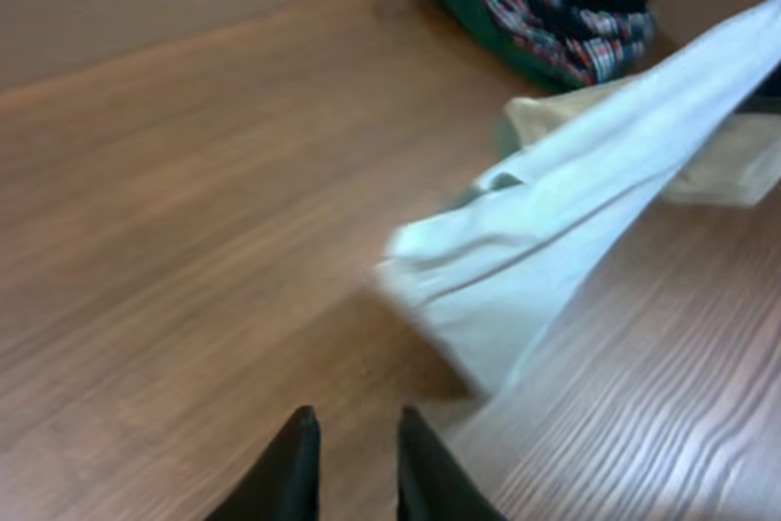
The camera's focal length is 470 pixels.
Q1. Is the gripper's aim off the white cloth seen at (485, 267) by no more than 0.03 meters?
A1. No.

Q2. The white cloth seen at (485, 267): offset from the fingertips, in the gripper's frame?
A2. 0.058 meters right, then 0.026 meters down, then 0.125 meters forward.

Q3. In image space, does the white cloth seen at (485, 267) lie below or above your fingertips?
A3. Above.

